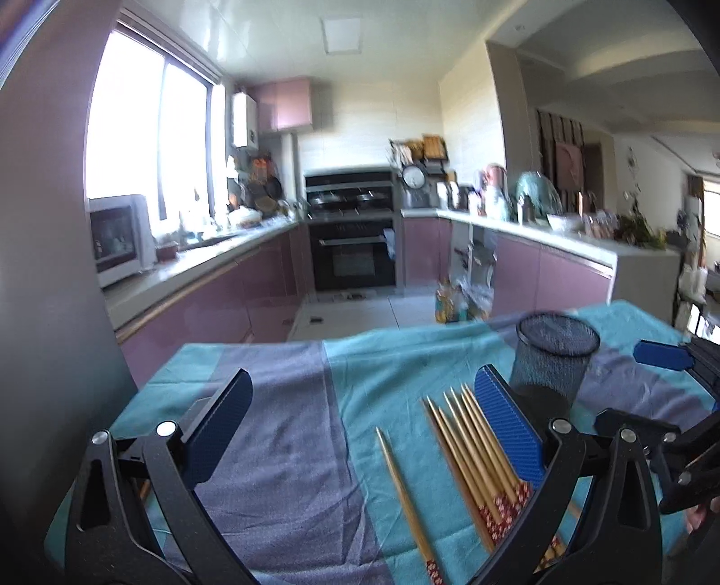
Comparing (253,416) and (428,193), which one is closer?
(253,416)

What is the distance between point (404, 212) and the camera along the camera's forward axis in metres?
2.32

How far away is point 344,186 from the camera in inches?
99.47

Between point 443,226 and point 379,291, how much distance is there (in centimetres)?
82.0

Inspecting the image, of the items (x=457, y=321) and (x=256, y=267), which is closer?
(x=256, y=267)

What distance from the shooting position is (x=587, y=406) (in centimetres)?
21.1

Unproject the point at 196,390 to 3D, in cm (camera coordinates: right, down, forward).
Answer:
(-20.6, 12.3, 28.3)

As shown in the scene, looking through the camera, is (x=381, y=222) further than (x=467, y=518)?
Yes

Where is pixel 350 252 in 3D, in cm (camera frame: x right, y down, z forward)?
(-10.7, -33.9, 242.2)

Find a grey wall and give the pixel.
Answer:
[45, 270]

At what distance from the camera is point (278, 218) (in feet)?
7.99

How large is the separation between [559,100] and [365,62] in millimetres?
2382

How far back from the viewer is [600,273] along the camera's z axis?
62.5 centimetres

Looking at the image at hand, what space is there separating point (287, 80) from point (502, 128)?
2043mm

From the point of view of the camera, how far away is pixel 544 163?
2693 millimetres

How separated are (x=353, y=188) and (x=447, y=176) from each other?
999 mm

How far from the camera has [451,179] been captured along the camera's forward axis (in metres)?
2.58

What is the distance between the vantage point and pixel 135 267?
61.6 centimetres
